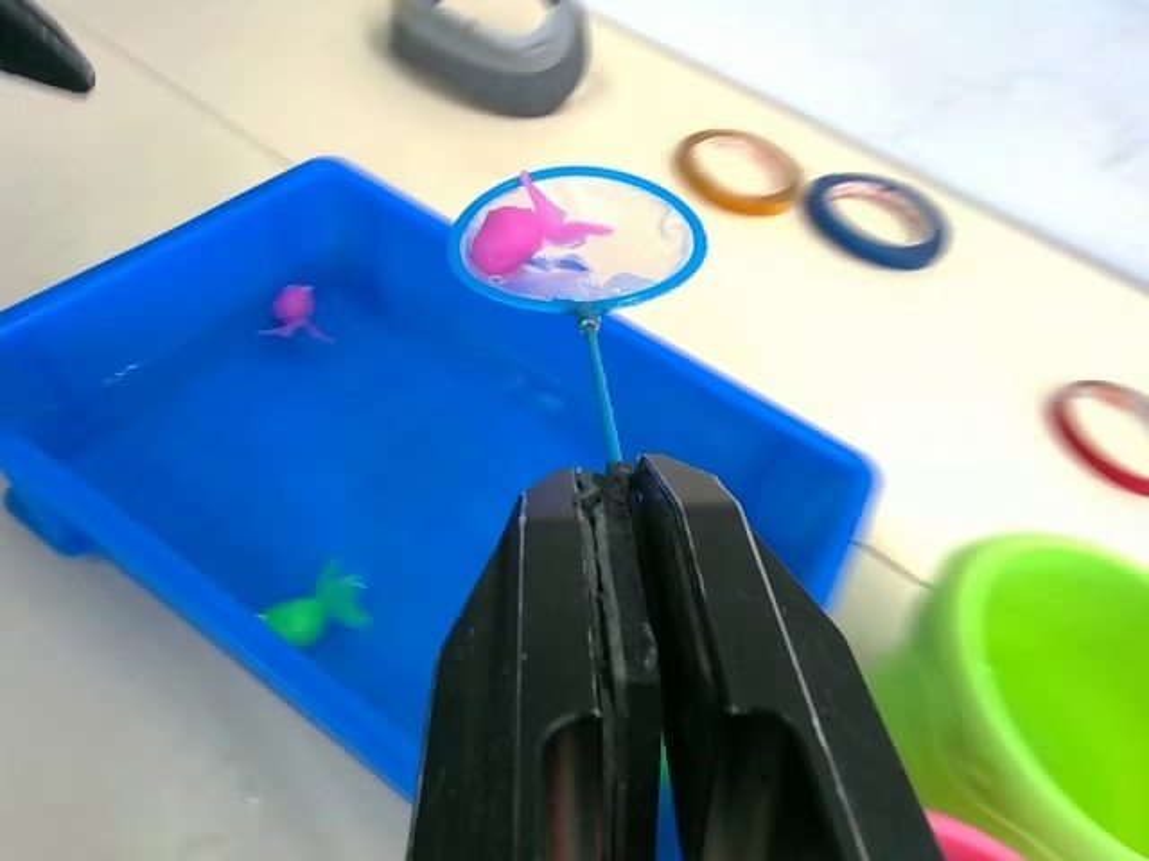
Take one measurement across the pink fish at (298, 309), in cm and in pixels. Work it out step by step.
True span ≈ 2.1 cm
Edge pixels: (296, 331), (301, 286)
Span in the image = √((301 − 296)² + (331 − 286)²) = 45 px
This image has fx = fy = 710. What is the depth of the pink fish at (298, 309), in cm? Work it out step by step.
Distance = focal length × true span / span in the image = 710 × 2.1 / 45 = 33.1 cm
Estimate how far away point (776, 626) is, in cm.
6.2
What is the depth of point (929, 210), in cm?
52.6
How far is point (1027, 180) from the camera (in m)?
0.552
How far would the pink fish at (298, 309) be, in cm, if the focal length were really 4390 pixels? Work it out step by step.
Distance = focal length × true span / span in the image = 4390 × 2.1 / 45 = 204.9 cm
